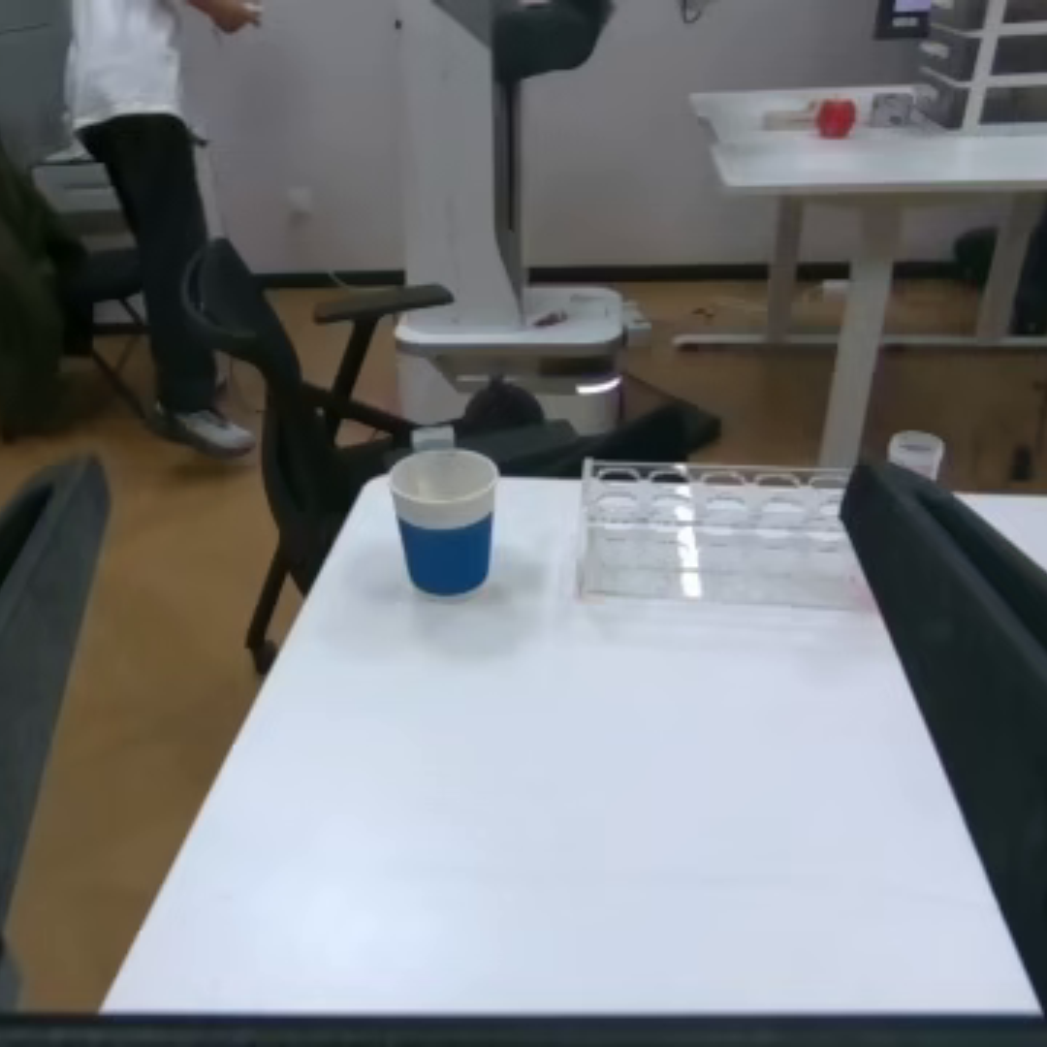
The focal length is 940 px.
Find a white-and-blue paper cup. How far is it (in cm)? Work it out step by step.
Pixel: (440, 478)
Edges: (444, 452), (444, 594)
Span in pixels = 594 − 452 = 142 px
Real span ≈ 10.4 cm
Distance from the camera = focal length × real span ÷ span in pixels = 940 × 10.4 ÷ 142 = 68.8 cm
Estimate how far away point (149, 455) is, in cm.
257.5
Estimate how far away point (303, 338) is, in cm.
323.0
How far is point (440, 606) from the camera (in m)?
0.682
